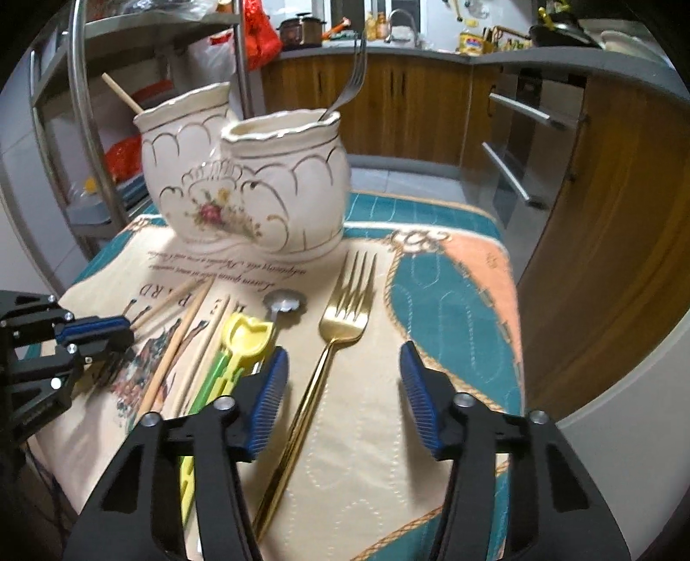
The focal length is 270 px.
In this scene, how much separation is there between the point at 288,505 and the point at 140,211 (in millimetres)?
568

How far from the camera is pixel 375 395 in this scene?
125mm

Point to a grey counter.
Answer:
[431, 54]

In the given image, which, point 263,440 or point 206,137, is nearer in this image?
point 263,440

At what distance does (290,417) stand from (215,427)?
0.06 meters

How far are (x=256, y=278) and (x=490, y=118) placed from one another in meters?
1.12

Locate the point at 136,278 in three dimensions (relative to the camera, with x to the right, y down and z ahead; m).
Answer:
(-0.192, -0.006, 0.190)

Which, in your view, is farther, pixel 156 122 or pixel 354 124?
pixel 354 124

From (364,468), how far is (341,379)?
48 millimetres

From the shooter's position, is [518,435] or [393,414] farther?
[393,414]

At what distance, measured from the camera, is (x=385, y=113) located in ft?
4.13

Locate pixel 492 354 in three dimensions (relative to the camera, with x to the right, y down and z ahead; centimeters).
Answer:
(8.6, 4.0, 13.4)

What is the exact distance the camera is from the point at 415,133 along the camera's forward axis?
131.2 centimetres

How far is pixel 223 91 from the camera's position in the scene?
138 mm

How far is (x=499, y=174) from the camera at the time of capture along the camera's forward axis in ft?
2.53

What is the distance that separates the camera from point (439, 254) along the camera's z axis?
19.5cm

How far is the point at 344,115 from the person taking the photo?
4.303ft

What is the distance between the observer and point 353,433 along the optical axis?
11.1 centimetres
